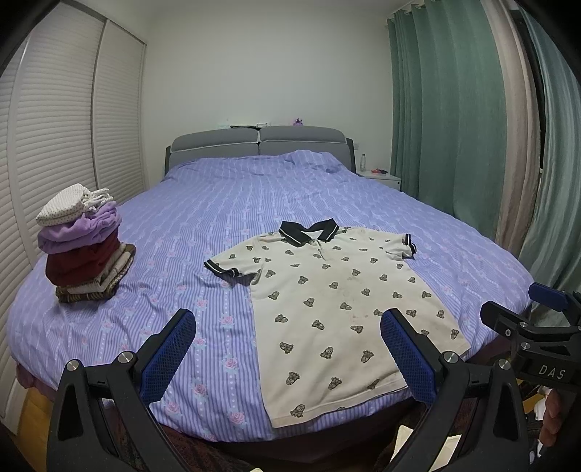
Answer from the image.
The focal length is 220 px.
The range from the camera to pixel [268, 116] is 80.1in.
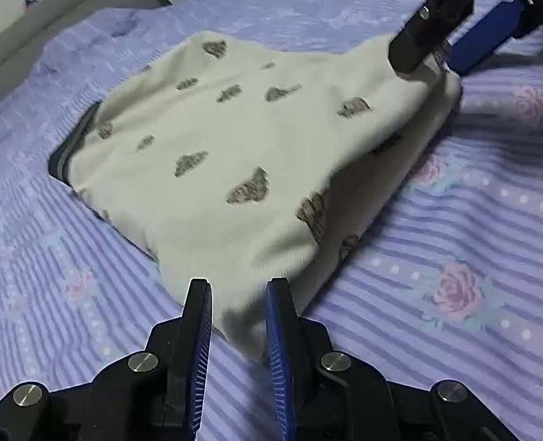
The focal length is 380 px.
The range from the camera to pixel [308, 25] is 12.5in.
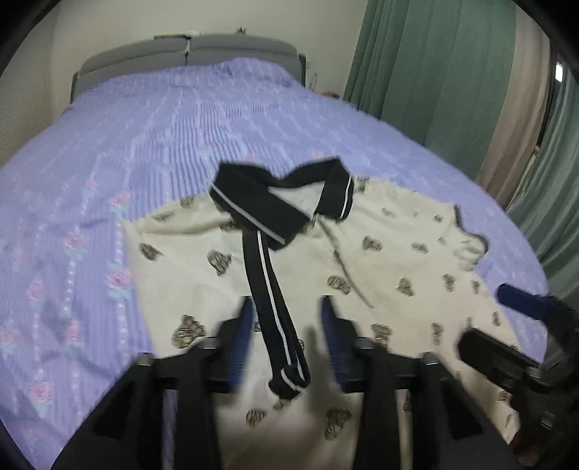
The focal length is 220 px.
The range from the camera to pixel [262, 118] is 15.9in.
